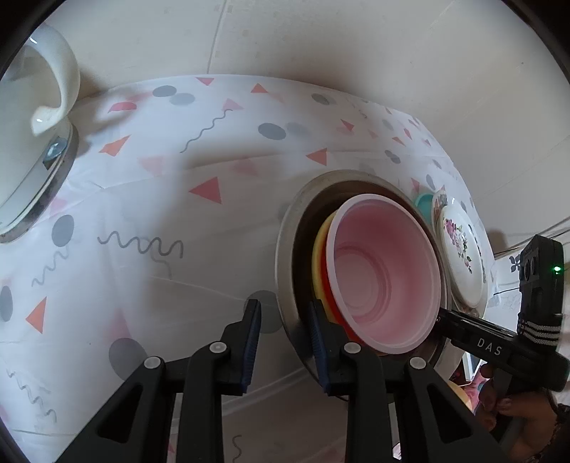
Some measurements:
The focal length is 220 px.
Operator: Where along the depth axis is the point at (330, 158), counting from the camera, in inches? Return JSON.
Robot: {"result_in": 8.8}
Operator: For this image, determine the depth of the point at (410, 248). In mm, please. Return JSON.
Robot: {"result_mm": 159}
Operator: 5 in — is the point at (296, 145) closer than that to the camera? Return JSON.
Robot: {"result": false}
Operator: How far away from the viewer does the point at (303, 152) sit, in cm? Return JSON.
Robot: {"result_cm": 21.2}
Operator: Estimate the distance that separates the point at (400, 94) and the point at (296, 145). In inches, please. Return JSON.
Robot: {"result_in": 16.5}
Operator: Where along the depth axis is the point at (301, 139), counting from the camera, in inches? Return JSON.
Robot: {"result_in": 8.7}
